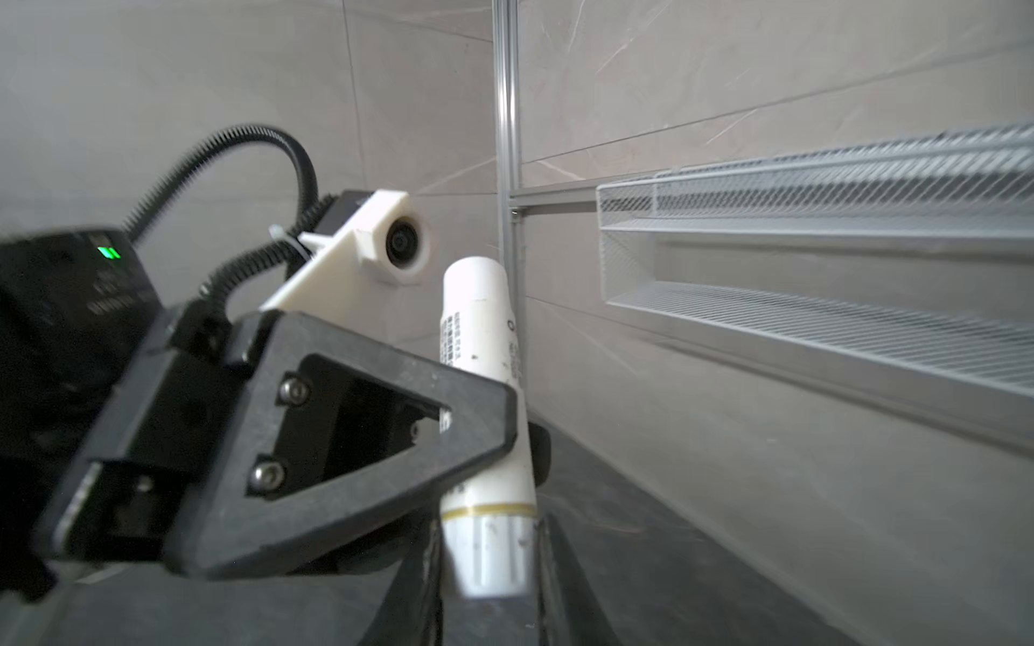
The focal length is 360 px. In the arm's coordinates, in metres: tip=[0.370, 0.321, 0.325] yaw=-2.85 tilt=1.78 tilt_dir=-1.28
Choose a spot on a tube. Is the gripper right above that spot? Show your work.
Tube: pixel (486, 346)
Spot straight below the gripper: (490, 530)
Error right in the picture ≈ -0.001 m
Error up in the picture ≈ 0.020 m
Picture right, in the arm's axes = (cos(yaw), sin(yaw)) = (cos(-2.85), sin(-2.85)) = (-0.958, -0.287)
Picture up, in the arm's axes = (-sin(yaw), cos(yaw)) = (0.287, -0.958)
Move = error right × picture right + error up × picture up = -0.001 × (-0.958, -0.287) + 0.020 × (0.287, -0.958) = (0.007, -0.019) m
Target = tip + move = (0.370, 0.321) + (0.007, -0.019) = (0.377, 0.302) m
Distance to move = √(0.007² + (-0.019)²) = 0.02025 m
Lined up (within 0.02 m)? 0.02025 ≥ 0.02, so no
